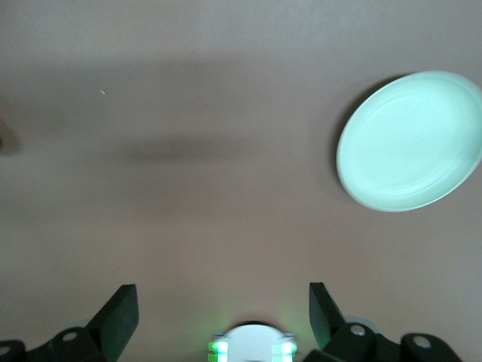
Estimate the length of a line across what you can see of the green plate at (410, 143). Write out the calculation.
Actual size: about 22.4 cm
Edge pixels: (409, 75), (409, 210)
Size in pixels = 210 - 75 = 135 px
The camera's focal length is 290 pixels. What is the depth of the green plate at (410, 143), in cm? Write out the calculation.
Distance from the camera = focal length * actual size / size in pixels = 290 * 22.4 / 135 = 48.1 cm
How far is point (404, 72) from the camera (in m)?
0.420
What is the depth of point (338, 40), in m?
0.403
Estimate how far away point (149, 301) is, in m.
0.649
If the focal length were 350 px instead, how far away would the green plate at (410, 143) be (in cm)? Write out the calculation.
Distance from the camera = focal length * actual size / size in pixels = 350 * 22.4 / 135 = 58.1 cm
